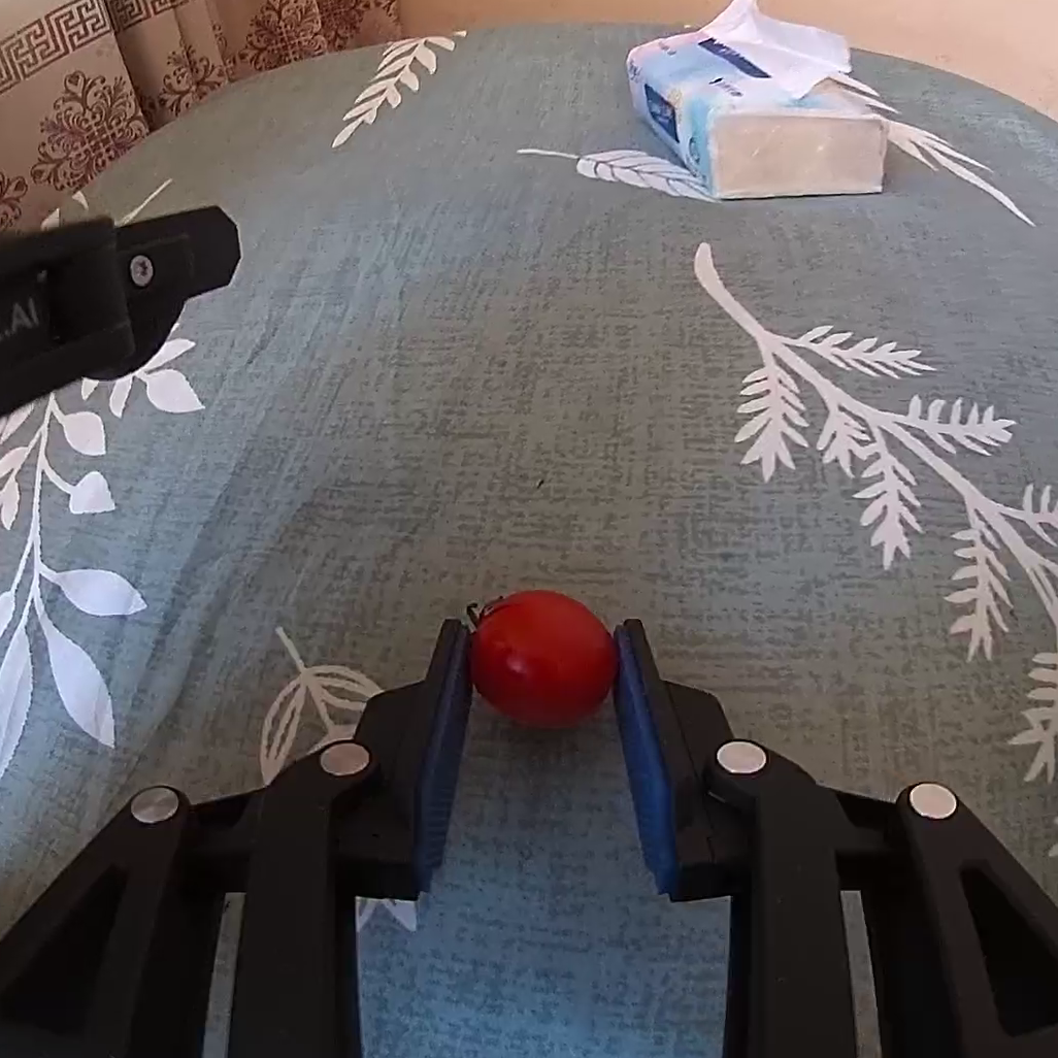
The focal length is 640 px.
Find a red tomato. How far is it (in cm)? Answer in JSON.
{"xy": [540, 655], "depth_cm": 11.1}
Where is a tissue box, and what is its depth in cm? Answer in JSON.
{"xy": [752, 125], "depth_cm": 22.5}
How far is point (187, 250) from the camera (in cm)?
11.4
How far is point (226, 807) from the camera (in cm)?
7.0
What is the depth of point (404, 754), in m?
0.079
